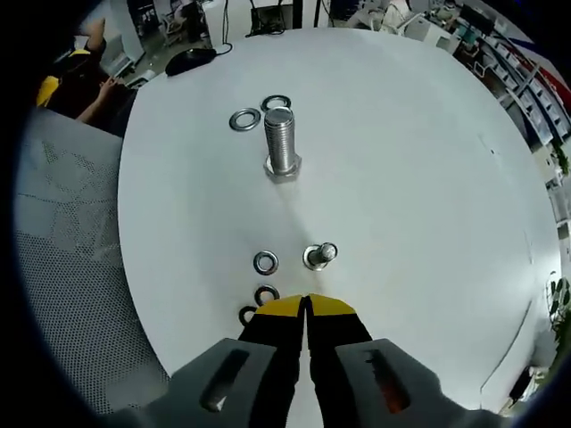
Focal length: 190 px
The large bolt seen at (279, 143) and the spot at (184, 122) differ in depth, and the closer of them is the large bolt seen at (279, 143).
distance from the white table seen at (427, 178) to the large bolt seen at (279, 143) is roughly 15.9 cm
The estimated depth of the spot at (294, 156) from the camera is 13.6 cm.
